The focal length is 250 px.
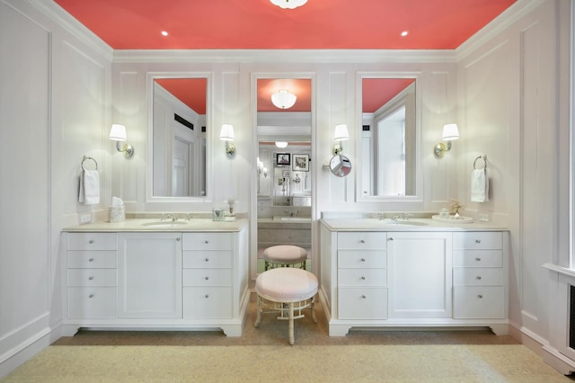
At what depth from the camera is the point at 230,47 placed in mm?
2564

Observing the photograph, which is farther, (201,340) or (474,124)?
(474,124)

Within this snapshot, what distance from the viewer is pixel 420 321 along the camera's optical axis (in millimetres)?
2066

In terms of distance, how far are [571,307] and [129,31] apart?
3.99 metres

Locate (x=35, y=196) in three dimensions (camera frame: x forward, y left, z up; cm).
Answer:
(187, 187, -4)

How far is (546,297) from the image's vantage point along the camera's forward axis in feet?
5.97

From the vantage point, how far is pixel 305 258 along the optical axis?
8.84ft

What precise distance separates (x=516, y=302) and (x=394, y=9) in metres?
2.56

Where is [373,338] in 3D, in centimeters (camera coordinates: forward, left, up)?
(204, -69, -119)

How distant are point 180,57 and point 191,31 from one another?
418 mm

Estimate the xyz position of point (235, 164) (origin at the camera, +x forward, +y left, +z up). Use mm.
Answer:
(2676, 547, 281)

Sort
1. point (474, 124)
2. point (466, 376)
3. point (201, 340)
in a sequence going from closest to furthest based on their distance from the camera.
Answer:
point (466, 376) < point (201, 340) < point (474, 124)

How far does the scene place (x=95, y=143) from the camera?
8.13 ft

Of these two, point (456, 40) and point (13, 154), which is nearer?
point (13, 154)

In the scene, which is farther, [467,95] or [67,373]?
[467,95]

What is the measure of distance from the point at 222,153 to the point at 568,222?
2.81 meters

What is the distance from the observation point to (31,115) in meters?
1.85

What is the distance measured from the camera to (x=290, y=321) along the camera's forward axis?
195 centimetres

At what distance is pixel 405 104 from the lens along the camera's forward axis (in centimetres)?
272

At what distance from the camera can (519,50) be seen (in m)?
2.01

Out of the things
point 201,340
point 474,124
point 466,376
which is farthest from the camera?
point 474,124

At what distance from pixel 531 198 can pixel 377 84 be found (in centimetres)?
168

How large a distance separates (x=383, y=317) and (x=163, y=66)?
3.20 m
